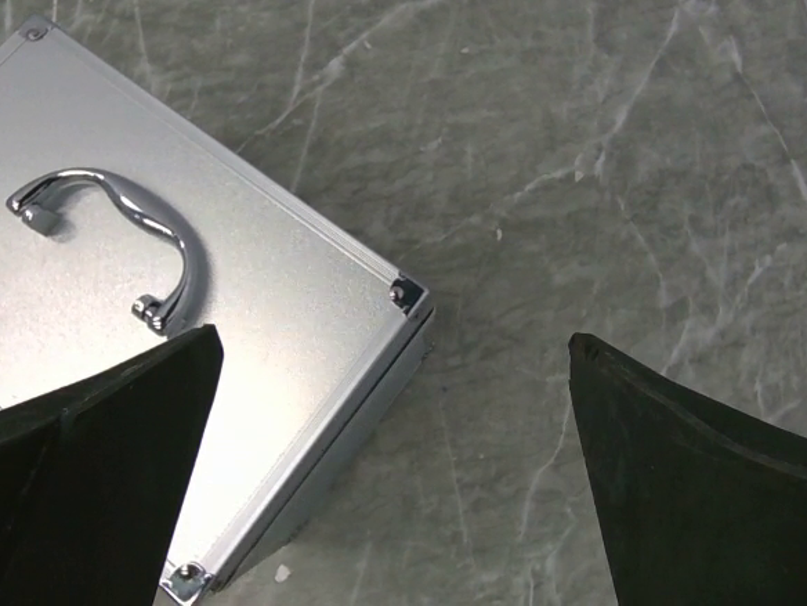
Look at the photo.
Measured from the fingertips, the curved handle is 0.16 metres away.
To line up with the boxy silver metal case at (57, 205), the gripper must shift left.
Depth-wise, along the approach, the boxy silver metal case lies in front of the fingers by 0.12 metres.
